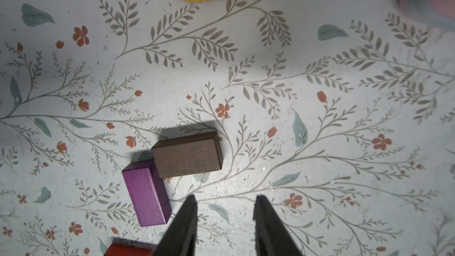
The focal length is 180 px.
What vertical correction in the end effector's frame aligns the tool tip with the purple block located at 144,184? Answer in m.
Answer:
Move the gripper 0.053 m down.
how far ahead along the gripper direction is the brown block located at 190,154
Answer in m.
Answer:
Looks like 0.062 m.
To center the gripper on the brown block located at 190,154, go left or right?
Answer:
Looks like left.
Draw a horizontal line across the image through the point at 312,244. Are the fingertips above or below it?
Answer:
In the image, the fingertips are above the point at 312,244.
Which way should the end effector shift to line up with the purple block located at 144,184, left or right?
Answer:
Confirmed: left.
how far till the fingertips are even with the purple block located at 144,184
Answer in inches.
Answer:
Roughly 2.3 in ahead of the tips.
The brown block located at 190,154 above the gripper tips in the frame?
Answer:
Yes.
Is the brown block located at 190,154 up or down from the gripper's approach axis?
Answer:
It's down in the gripper's frame.
